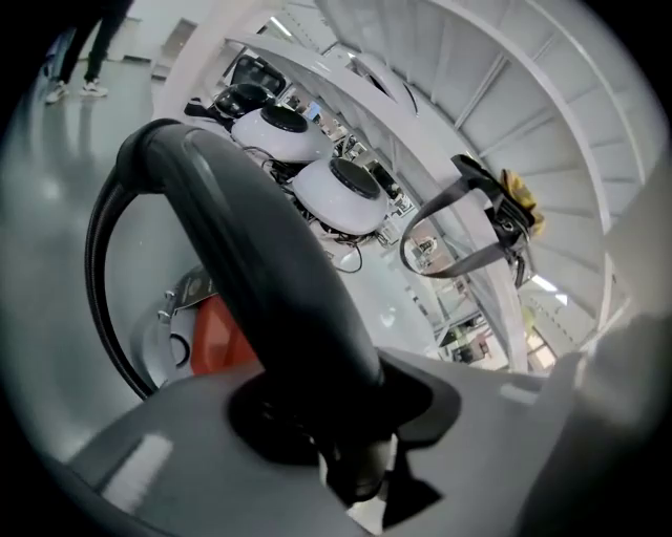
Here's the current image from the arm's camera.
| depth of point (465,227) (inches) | 10 |
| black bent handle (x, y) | (264,284) |
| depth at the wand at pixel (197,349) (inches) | no wand in view |
